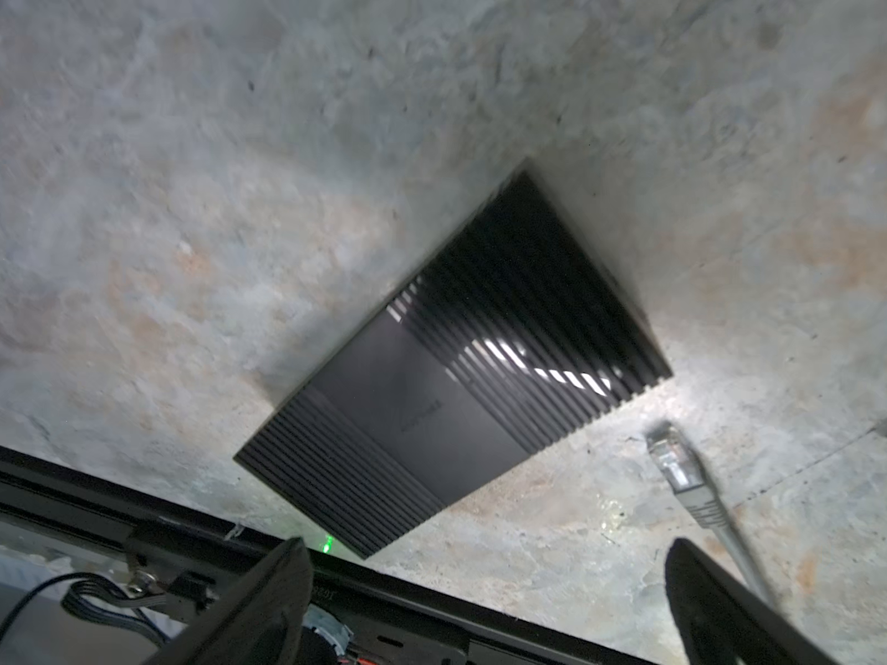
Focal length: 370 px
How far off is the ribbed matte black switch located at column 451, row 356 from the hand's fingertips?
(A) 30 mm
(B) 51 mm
B
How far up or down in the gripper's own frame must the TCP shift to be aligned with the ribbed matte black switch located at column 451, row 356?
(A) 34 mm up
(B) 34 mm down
A
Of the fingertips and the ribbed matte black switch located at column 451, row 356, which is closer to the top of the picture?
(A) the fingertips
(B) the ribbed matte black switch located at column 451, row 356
B
